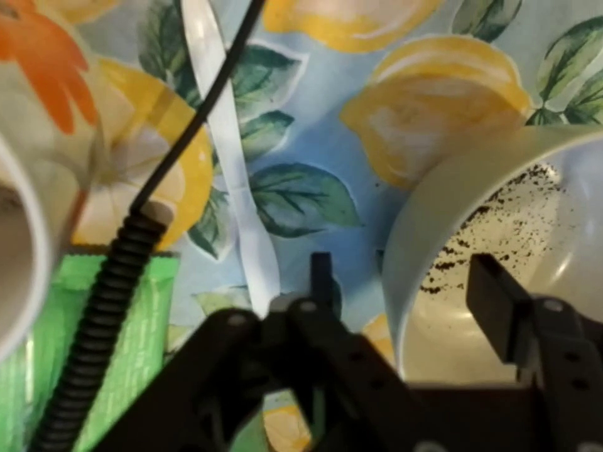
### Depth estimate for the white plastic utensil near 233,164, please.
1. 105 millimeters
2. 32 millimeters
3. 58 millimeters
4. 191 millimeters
4

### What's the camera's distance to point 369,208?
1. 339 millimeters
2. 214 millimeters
2

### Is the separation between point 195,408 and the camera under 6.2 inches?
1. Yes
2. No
1

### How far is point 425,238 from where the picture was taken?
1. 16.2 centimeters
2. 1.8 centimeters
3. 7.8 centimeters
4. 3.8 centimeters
1

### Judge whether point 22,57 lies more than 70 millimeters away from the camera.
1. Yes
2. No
1

